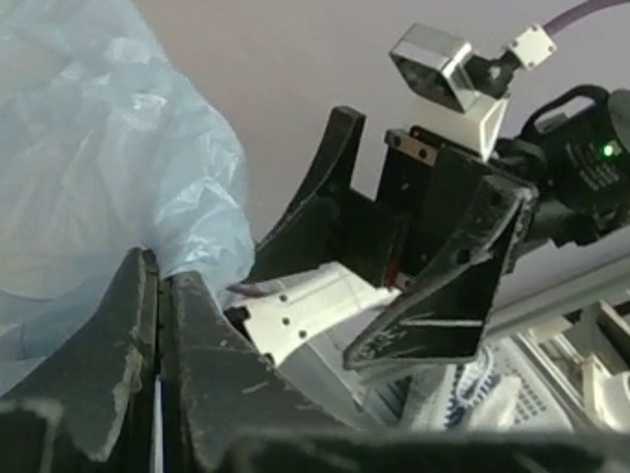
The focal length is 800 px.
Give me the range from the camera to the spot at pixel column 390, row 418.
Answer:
42.6 inches
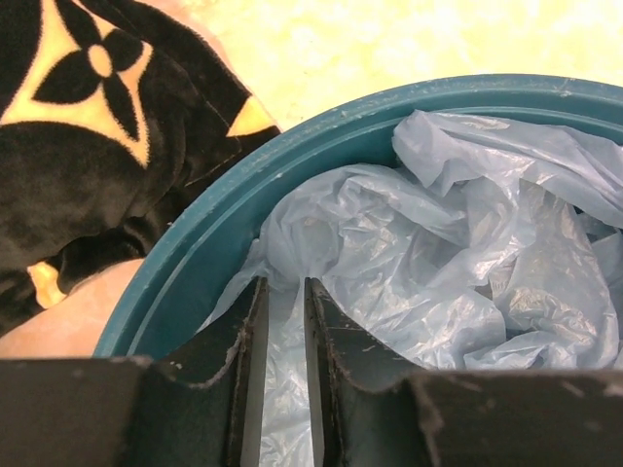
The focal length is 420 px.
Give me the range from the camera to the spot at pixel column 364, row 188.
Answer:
5.0 inches
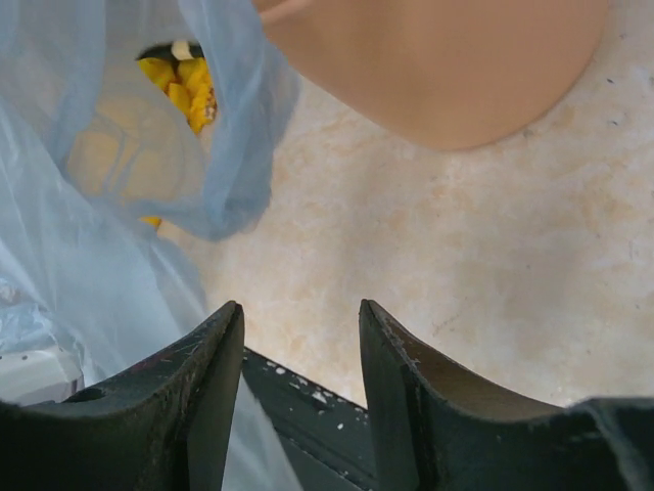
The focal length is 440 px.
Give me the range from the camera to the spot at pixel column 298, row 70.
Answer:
11.5 inches
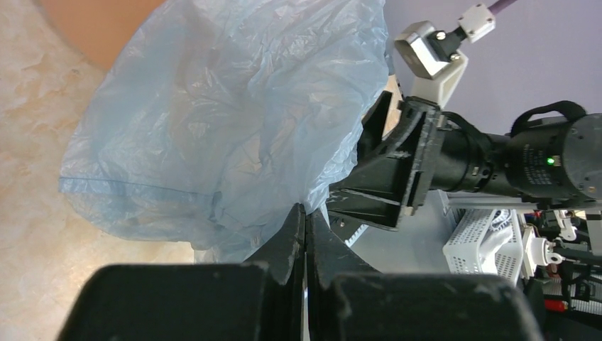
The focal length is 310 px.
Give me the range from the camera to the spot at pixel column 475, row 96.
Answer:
28.3 inches
